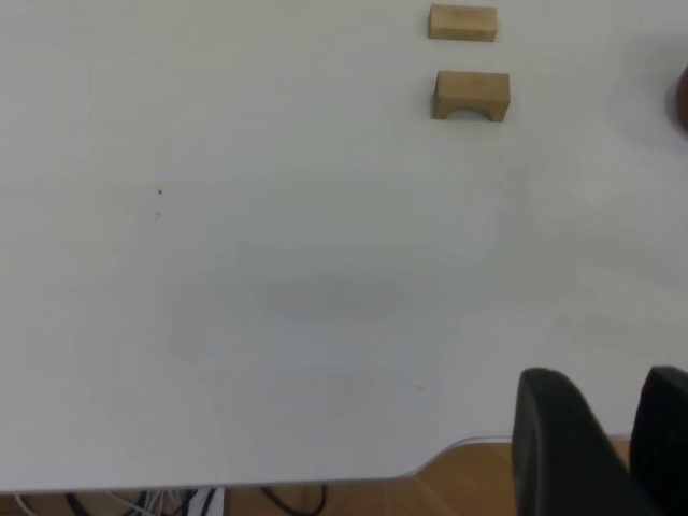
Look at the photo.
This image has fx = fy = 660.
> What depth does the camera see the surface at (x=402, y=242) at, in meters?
Estimated at 0.526 m.
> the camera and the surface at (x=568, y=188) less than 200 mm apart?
No.
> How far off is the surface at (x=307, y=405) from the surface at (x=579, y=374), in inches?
It comes to 7.8 in.
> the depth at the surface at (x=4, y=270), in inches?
That's 20.2 in.
